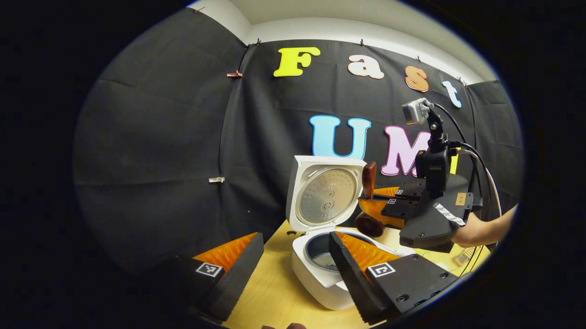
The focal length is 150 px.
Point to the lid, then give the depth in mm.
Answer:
[326,195], 398 mm

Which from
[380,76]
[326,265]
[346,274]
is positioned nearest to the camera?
[346,274]

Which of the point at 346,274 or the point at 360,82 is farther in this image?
the point at 360,82

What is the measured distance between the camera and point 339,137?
2.481 ft

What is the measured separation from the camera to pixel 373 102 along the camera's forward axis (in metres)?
0.702

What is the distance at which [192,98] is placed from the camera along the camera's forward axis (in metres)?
0.544

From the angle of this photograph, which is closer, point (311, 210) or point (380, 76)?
point (311, 210)

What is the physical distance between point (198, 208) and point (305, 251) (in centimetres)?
61.8

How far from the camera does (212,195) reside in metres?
0.752

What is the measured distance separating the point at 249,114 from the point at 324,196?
2.272ft

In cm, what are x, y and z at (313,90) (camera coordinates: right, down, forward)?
(11.6, -47.6, 76.1)

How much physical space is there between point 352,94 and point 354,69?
8.62 inches

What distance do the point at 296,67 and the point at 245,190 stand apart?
0.906 m

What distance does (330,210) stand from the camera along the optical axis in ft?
1.398

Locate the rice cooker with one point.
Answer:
(322, 280)

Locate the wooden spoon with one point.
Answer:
[369,178]

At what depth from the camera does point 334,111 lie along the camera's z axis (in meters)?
0.750

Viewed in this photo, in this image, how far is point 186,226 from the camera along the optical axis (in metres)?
0.557

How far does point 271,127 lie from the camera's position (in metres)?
0.809

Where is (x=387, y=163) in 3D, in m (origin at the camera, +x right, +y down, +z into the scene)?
(0.509, -0.006, 0.709)

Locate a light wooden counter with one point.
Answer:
(270, 295)
